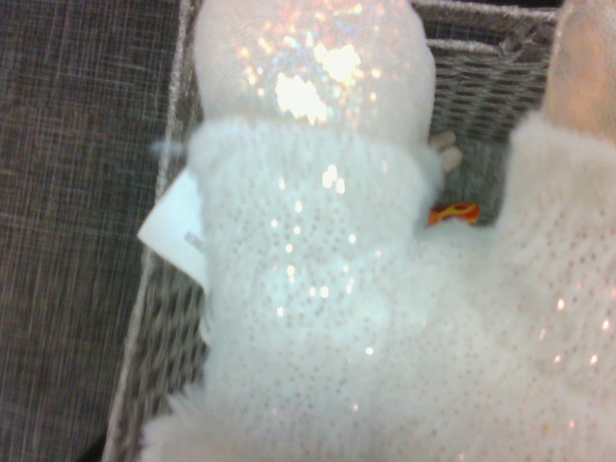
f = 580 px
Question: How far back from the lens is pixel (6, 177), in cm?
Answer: roughly 43.4 centimetres

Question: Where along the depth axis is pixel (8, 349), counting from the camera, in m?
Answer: roughly 0.433 metres

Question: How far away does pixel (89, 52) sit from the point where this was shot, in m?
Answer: roughly 0.425 metres

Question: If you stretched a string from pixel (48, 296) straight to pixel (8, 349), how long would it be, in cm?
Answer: roughly 4.9 centimetres

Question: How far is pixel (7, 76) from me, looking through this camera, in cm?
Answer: roughly 43.1 centimetres

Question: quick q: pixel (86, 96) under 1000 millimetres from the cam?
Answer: yes

